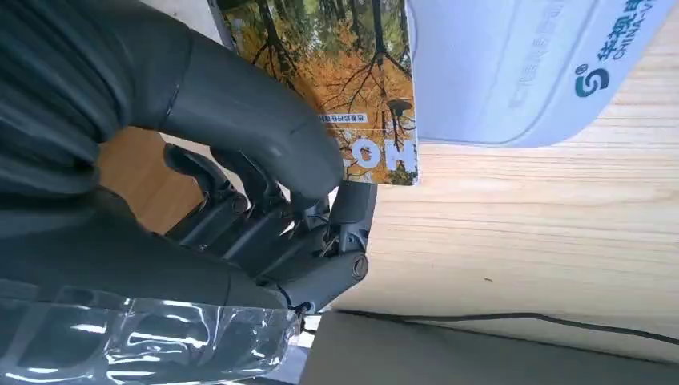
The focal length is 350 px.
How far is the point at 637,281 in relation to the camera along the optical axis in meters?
0.227

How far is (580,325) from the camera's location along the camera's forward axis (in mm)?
278

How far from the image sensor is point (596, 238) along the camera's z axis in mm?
201

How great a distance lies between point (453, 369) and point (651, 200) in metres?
0.227

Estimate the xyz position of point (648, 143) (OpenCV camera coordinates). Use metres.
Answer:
(0.130, -0.022, 0.145)

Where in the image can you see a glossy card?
[336, 72]

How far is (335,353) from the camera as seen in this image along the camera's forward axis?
0.347m

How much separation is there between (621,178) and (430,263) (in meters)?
0.136

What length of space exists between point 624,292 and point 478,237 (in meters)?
0.119

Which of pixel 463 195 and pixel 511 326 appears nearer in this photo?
pixel 463 195

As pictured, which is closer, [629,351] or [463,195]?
[463,195]

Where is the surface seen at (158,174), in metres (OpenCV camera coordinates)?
(-0.115, -0.013, 0.218)

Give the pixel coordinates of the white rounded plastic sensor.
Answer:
(512, 72)

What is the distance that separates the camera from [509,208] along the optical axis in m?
0.195

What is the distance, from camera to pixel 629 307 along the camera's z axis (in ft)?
0.840

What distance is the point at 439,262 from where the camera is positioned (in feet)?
0.863

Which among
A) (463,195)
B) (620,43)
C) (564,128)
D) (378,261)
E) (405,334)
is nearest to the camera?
(620,43)

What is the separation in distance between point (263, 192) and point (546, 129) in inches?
4.53

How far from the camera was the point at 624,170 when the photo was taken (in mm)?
158
